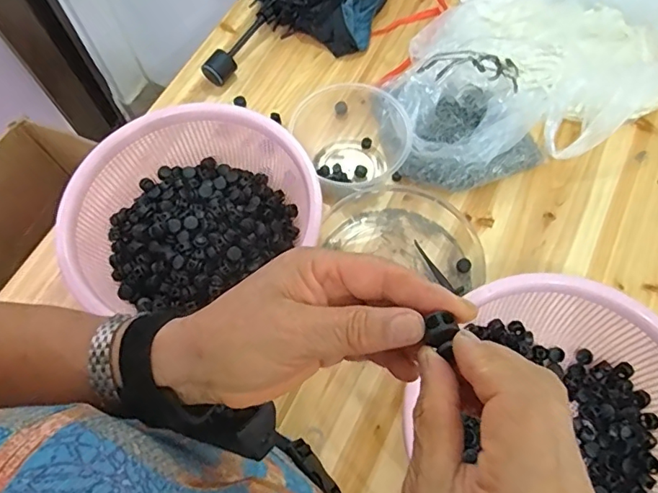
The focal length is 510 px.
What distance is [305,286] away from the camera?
9.73 inches

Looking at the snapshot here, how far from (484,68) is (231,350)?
0.564m

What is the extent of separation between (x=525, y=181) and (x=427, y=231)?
150mm

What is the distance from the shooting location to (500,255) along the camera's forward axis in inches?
24.75

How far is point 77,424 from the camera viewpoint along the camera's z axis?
0.753 feet

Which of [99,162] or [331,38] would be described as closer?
[99,162]

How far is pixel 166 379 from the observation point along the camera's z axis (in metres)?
0.254

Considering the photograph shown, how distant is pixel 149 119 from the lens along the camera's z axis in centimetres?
61.5

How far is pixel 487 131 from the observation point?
24.00 inches

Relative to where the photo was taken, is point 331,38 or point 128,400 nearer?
point 128,400

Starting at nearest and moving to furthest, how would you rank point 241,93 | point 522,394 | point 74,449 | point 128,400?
point 522,394, point 74,449, point 128,400, point 241,93

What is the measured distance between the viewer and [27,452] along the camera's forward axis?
205 millimetres

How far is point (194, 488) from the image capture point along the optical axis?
0.248 m

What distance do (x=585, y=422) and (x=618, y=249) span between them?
0.736 ft

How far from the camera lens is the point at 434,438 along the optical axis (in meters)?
0.203

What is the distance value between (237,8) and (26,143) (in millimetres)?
717

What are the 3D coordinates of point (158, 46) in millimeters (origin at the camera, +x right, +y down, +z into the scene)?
(-515, -606, 1565)

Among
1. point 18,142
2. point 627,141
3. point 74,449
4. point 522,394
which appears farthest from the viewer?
point 18,142

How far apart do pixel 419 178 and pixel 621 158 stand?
0.273 meters

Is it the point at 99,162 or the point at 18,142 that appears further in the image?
the point at 18,142

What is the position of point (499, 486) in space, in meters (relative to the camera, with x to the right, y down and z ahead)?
(0.057, 0.080, 0.170)

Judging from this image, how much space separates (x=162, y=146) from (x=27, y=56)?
1.330m

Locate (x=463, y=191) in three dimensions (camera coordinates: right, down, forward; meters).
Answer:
(0.174, -0.071, 0.664)
